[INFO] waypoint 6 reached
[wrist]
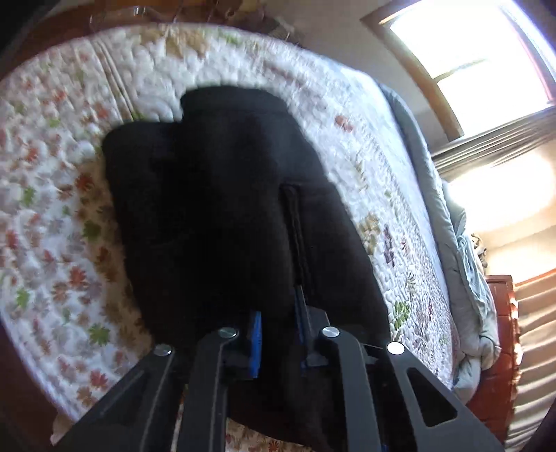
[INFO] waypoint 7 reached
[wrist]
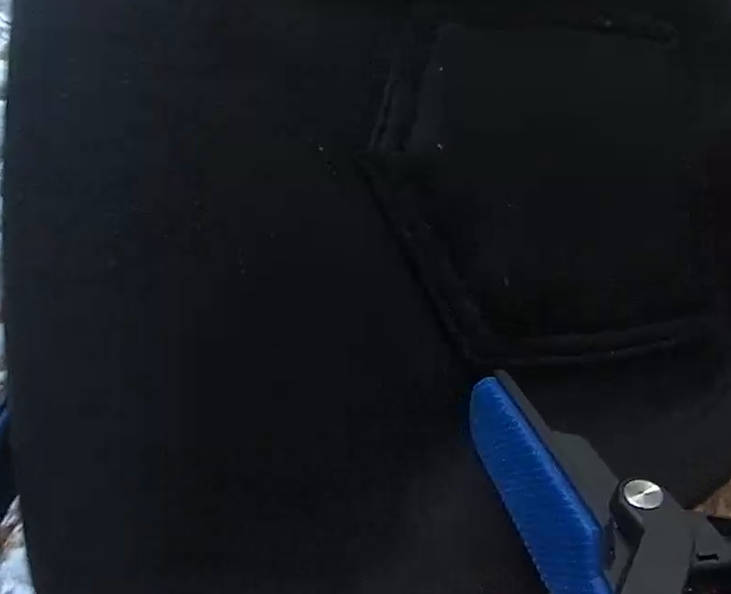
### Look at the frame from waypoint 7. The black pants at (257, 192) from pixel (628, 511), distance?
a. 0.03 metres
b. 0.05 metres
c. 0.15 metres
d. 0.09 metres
d

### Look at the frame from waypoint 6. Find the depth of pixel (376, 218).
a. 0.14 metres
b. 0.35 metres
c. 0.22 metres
b

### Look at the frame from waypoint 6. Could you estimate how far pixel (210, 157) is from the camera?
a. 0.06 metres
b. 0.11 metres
b

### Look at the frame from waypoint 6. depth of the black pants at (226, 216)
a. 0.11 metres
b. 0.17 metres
a

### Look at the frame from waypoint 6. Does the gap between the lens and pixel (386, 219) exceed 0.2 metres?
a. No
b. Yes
b

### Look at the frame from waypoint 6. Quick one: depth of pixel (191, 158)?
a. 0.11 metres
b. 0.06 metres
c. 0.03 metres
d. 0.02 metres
a

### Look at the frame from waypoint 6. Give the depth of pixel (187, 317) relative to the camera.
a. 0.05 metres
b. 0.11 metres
b

